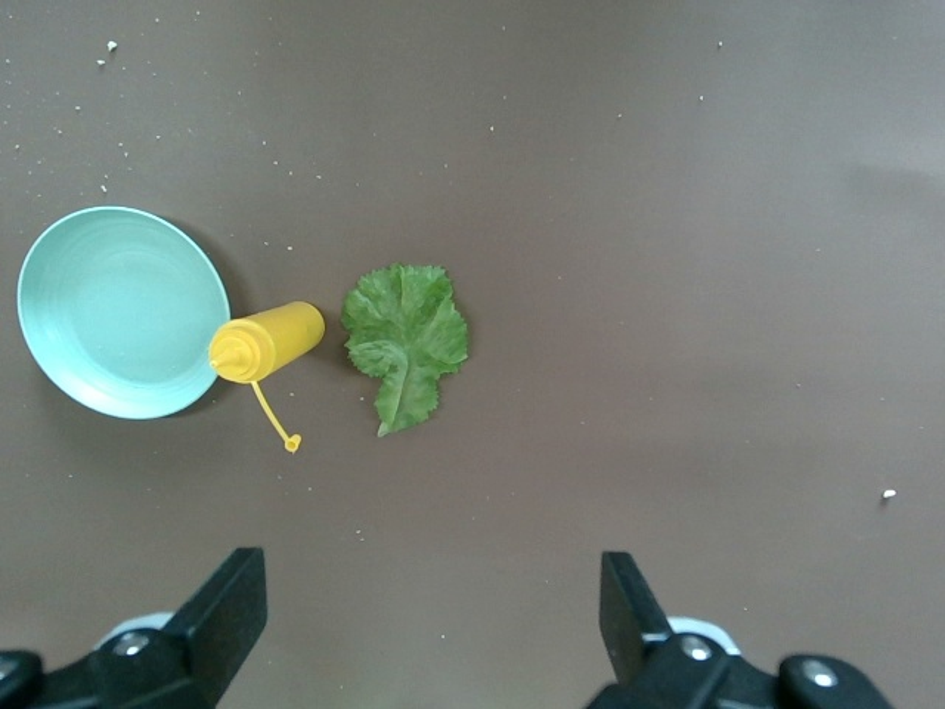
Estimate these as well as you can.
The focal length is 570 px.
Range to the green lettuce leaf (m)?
Estimated at 0.541 m.
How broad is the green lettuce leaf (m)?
About 0.109 m across.
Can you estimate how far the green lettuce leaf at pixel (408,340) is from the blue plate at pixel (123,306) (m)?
~0.277 m
